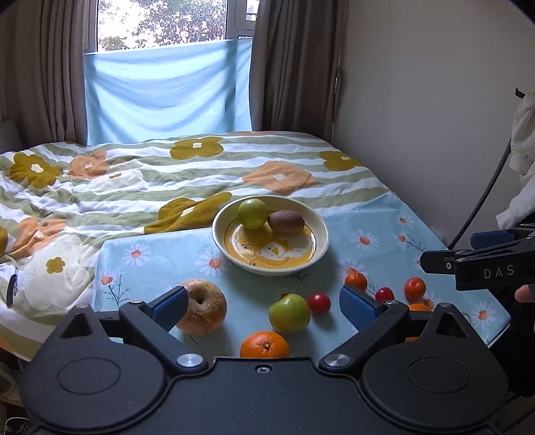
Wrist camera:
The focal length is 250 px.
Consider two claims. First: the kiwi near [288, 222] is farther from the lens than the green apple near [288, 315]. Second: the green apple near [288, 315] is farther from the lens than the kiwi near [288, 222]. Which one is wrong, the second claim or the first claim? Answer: the second claim
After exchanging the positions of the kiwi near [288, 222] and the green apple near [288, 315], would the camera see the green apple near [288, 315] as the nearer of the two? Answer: no
